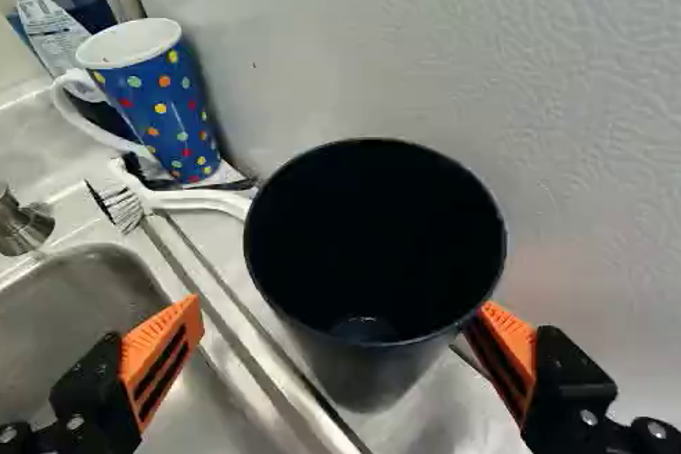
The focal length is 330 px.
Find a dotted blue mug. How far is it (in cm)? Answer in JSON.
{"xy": [161, 108], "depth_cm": 29.4}
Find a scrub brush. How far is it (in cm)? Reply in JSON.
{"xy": [184, 198], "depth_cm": 32.2}
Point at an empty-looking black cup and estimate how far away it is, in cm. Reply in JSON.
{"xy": [374, 242], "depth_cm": 17.9}
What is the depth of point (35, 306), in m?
0.33
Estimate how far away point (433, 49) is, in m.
0.13
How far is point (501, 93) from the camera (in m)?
0.12
